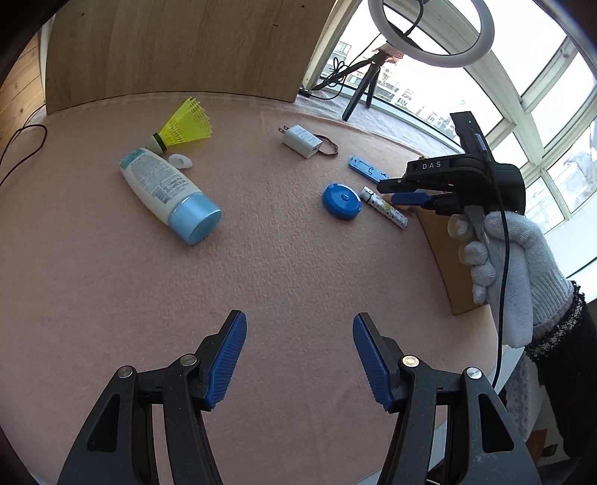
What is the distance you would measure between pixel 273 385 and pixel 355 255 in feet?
0.532

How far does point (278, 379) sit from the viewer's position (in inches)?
6.54

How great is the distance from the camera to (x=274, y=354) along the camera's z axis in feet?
0.574

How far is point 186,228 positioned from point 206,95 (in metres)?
0.305

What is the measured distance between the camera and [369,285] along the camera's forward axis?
0.242 metres

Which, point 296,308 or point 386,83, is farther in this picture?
point 386,83

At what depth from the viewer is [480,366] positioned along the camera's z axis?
253 millimetres

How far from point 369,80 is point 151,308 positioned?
0.544 m

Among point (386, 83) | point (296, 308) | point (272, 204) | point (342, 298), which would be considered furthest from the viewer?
point (386, 83)

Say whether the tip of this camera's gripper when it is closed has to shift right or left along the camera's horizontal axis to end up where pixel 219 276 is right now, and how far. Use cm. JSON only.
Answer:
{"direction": "left", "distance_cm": 6.8}

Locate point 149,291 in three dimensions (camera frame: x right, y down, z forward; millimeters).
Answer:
(-124, 30, 159)

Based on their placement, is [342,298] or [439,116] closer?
[342,298]

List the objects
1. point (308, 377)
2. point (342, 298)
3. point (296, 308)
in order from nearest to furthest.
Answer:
point (308, 377) < point (296, 308) < point (342, 298)

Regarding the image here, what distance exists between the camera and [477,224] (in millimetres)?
178

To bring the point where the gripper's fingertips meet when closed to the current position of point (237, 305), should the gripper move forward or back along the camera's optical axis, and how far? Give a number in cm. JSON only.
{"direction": "forward", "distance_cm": 5.3}

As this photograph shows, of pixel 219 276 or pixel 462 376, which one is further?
pixel 219 276

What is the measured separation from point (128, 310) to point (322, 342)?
0.557 ft

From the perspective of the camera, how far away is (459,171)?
0.161 metres

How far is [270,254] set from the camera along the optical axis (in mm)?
216

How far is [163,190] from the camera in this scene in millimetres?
174

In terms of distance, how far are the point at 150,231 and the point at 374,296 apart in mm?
236

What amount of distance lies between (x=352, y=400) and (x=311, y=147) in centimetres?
30.1

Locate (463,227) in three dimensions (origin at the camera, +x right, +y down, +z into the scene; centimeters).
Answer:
(16.7, -2.7, 19.1)

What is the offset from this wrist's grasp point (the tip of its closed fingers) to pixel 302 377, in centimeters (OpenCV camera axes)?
(0.2, 6.8, 4.2)

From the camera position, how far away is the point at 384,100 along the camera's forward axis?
1.861ft

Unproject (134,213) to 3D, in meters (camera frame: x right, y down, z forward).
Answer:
(-0.163, -0.040, 0.181)

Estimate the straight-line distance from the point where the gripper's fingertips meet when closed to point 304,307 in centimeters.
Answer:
7.5
